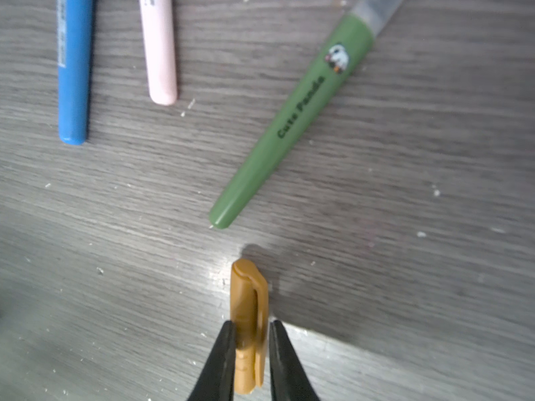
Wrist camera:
- How far left or right, up or down, and forward or back must the fingertips move to reach the orange cap? Tell me briefly.
- I'd say 0.4 cm to the left, 1.8 cm up and 0.5 cm forward.
- What is the Euclidean distance from the gripper fingertips to the pink pen? Tell me briefly.
- Roughly 11.5 cm.
